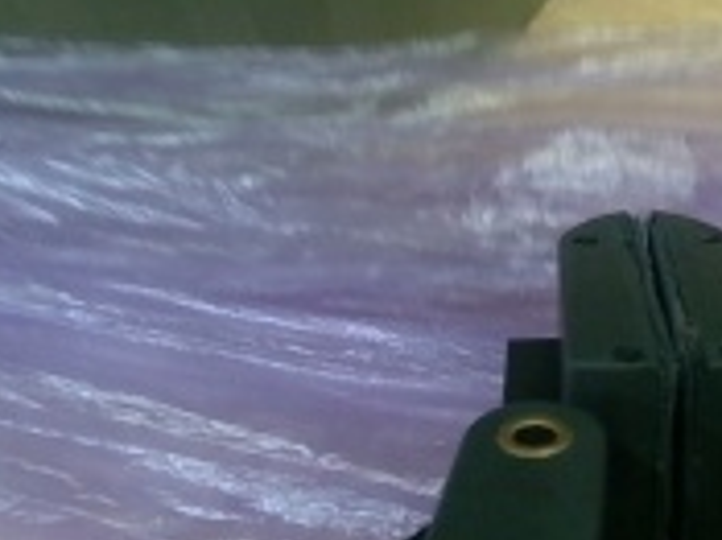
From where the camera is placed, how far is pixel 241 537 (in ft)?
0.330

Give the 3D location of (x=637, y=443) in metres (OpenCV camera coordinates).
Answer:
(0.024, 0.015, 0.075)

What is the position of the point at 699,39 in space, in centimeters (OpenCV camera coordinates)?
(6.2, -4.3, 15.5)

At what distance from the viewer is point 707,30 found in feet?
0.510

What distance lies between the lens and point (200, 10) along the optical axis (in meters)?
0.131

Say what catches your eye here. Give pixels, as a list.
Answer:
- thin film (105, 323)

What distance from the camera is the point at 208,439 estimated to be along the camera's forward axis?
0.365 ft

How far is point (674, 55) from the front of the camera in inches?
6.05

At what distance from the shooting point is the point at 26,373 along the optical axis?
0.395 feet

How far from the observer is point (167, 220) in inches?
5.62

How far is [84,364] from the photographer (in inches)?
4.81
